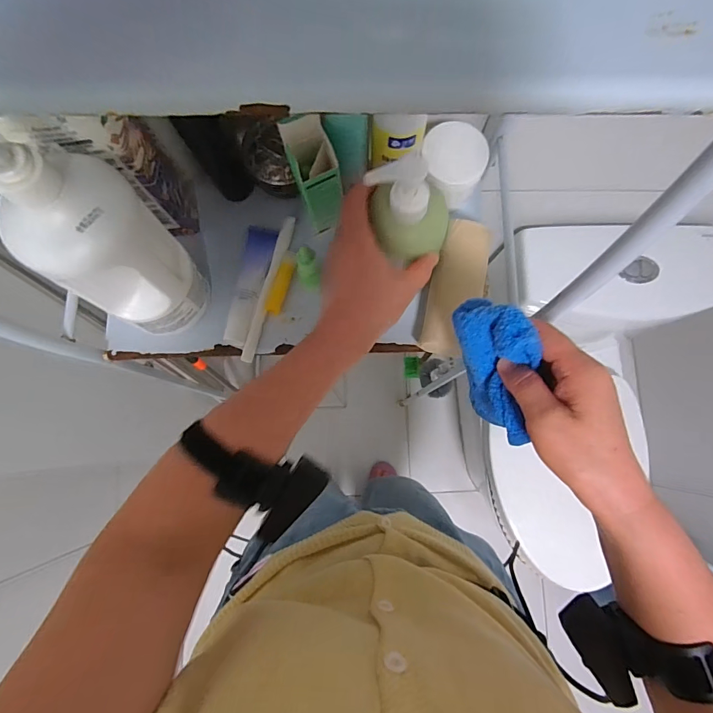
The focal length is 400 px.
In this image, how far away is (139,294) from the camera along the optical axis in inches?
15.23

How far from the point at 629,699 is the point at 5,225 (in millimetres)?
546

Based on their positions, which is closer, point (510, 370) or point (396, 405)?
point (510, 370)

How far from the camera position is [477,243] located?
425mm

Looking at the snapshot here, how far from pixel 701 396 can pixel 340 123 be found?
1201mm

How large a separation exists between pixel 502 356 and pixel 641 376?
1.25 meters

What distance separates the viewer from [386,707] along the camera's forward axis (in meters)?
0.20

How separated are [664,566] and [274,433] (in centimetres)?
27.1

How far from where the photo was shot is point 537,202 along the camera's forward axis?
0.67m

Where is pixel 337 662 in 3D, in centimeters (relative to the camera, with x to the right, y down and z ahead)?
(-1.0, 17.0, 22.3)

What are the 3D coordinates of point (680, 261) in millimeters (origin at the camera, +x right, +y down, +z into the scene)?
(603, -177, 727)

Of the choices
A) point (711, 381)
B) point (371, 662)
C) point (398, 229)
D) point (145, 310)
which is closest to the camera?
point (371, 662)

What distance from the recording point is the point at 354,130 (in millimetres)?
390

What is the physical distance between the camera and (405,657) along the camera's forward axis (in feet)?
0.76

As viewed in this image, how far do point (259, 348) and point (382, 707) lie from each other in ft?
1.10

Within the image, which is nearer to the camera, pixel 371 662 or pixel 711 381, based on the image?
pixel 371 662

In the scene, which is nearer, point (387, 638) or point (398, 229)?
point (387, 638)

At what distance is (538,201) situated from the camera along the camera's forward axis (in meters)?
0.67

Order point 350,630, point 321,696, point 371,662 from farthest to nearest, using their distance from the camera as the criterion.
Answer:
point 350,630, point 371,662, point 321,696

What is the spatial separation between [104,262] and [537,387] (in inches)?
13.13

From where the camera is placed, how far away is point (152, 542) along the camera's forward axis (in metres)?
0.25

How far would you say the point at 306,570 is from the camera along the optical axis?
0.36 metres

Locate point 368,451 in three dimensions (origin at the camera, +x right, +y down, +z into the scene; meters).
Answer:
(0.041, 0.309, 1.314)
